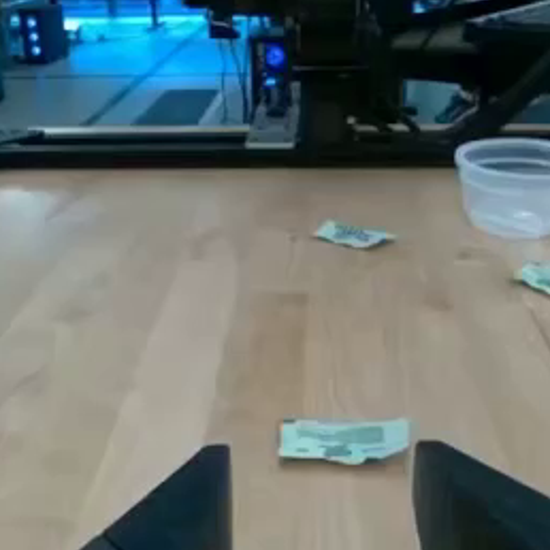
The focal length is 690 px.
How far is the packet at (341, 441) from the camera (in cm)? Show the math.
Real span ≈ 6.1 cm
Edges: (278, 441), (408, 441)
Span in pixels = 408 - 278 = 130 px
Depth = focal length × real span / span in pixels = 690 × 6.1 / 130 = 32.4 cm
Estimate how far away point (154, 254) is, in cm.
52.7
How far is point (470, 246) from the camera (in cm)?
52.3
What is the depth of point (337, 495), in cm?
29.7
